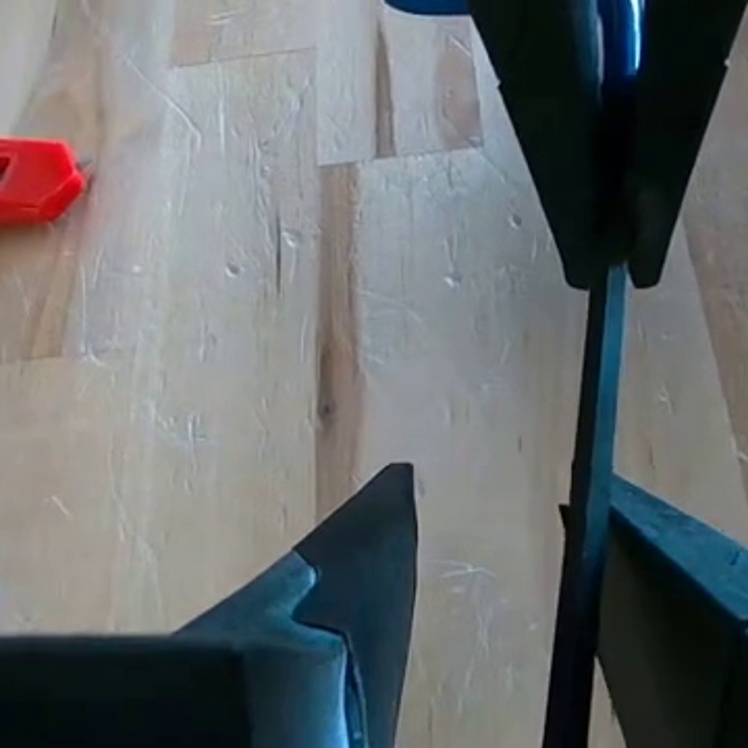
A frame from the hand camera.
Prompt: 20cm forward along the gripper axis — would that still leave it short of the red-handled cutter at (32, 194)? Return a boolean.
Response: false

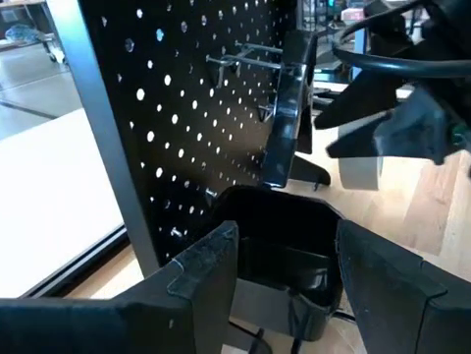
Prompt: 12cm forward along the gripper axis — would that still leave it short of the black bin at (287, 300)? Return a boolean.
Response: false

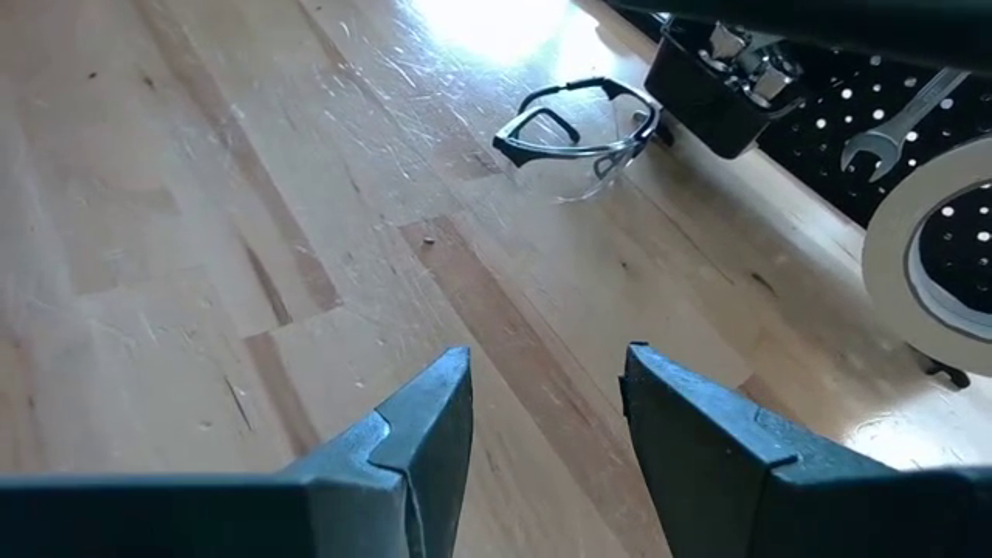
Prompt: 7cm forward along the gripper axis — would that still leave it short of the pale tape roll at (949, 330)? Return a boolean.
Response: true

